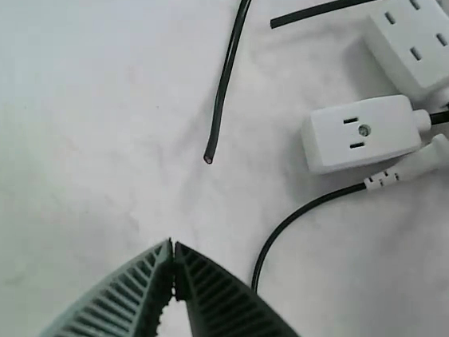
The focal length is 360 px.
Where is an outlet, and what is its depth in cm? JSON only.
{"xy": [372, 130], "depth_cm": 16.7}
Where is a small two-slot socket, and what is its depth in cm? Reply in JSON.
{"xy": [352, 120], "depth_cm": 16.9}
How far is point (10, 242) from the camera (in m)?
0.210
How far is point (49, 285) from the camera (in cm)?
20.3
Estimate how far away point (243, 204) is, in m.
0.191
